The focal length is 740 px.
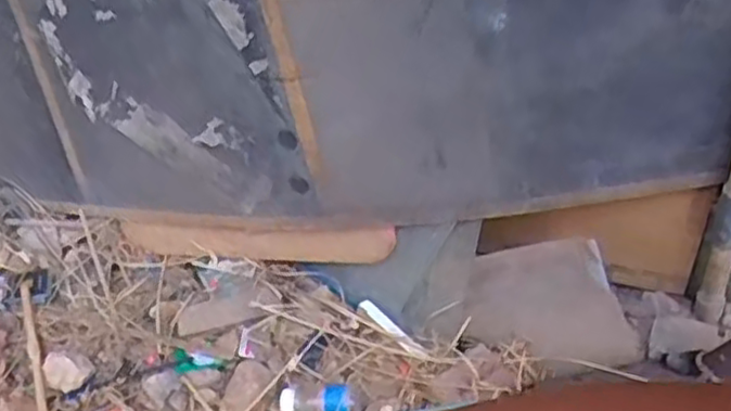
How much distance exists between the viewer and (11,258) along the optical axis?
1.126 m

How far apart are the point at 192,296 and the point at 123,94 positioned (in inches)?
11.50

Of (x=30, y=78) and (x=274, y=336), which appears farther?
(x=30, y=78)

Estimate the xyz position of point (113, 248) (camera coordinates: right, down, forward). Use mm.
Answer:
(-381, 66, 1125)

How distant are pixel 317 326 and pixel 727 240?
1.735ft

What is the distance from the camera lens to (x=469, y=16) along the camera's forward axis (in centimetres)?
74.5

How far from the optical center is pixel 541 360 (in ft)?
3.060

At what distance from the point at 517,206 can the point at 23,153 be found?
0.795 metres

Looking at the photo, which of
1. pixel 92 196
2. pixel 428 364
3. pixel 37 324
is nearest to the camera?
pixel 428 364

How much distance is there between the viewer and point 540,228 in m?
0.944

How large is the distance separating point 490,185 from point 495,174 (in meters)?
0.017

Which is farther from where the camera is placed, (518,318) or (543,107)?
(518,318)

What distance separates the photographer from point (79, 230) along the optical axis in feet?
3.887

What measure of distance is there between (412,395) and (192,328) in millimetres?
312

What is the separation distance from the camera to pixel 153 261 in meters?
1.118

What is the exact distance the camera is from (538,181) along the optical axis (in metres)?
0.887

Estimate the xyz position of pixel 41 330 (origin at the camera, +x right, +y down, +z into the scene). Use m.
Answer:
(-0.448, 0.173, 1.033)

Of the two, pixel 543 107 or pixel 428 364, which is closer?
pixel 543 107

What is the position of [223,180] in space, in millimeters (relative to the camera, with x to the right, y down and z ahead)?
(-186, -33, 979)

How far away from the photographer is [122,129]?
104.0cm

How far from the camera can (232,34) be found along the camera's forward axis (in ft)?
2.798

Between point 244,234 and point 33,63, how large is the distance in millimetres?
403

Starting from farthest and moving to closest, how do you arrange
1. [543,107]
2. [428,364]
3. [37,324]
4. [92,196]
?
[92,196] > [37,324] > [428,364] > [543,107]
